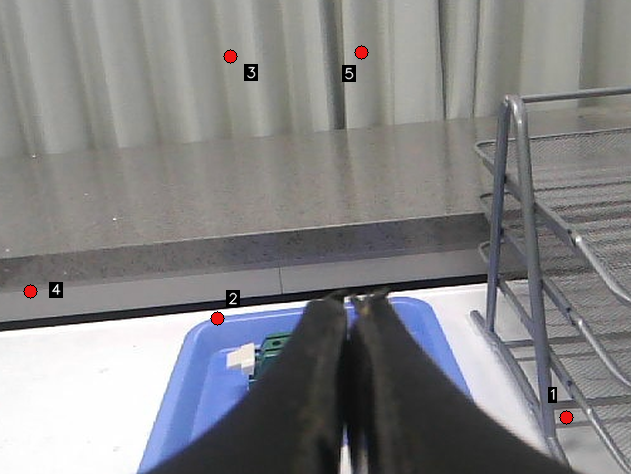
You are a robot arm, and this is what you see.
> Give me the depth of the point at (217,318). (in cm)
About 69.1 cm.
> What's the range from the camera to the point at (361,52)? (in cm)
Estimated at 120.9 cm.
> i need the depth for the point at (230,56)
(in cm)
121.4 cm from the camera.
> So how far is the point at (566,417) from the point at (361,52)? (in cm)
Around 86.7 cm.
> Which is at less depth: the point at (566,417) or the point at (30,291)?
I'd say the point at (566,417).
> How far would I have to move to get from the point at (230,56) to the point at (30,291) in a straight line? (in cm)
63.5 cm or so.
